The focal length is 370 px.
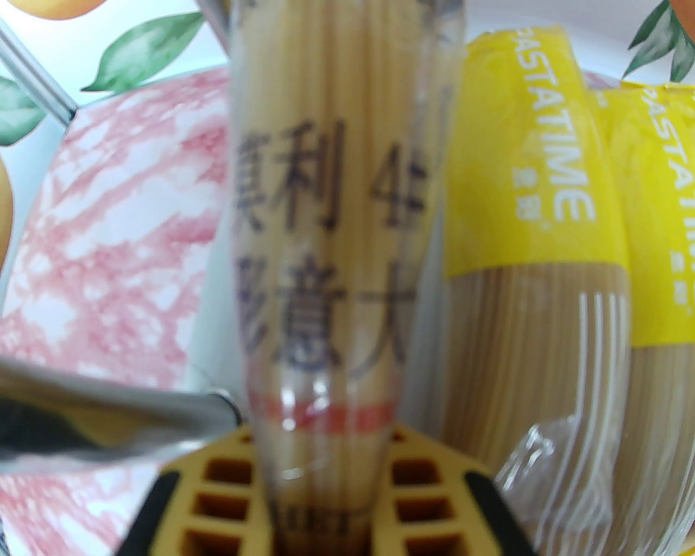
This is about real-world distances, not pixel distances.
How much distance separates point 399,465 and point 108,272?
0.280 m

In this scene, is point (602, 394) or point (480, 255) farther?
point (480, 255)

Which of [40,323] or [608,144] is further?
[40,323]

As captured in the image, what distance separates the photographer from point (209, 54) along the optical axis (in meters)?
0.336

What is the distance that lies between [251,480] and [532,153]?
13.3 cm

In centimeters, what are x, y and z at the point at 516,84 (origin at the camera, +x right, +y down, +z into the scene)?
(8.4, -7.9, 12.7)

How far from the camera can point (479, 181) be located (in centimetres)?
12.4

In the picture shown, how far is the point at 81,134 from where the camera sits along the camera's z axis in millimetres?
357

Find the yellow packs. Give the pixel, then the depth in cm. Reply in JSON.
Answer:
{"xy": [532, 190], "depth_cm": 10.7}

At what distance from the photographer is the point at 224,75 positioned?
1.047 ft

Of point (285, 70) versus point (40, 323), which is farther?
point (40, 323)

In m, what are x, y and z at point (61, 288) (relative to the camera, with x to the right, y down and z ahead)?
(-0.250, 0.024, 0.271)

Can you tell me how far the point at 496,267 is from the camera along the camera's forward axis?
10.7 cm

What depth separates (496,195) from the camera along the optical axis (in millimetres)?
116

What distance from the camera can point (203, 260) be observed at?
0.244m

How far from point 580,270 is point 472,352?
0.142 feet

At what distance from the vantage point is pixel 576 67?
0.122m

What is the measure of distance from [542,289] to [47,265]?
403mm
